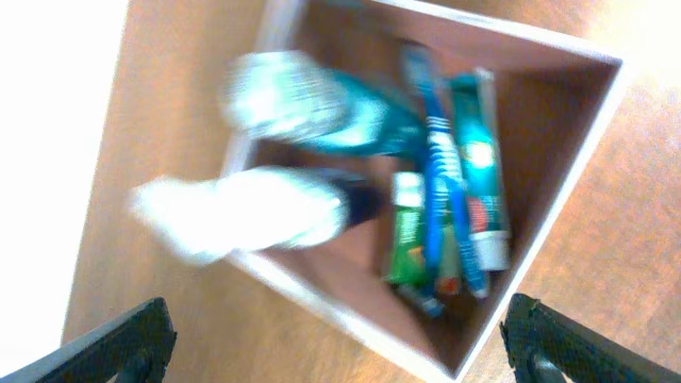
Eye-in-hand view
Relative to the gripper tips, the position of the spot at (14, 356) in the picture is lower.
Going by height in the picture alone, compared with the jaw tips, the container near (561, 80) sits higher.
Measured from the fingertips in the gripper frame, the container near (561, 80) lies 146 mm to the right, 39 mm up and 165 mm forward.
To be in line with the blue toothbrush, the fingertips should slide 73 mm to the right.
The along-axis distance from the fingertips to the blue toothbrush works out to 155 mm.
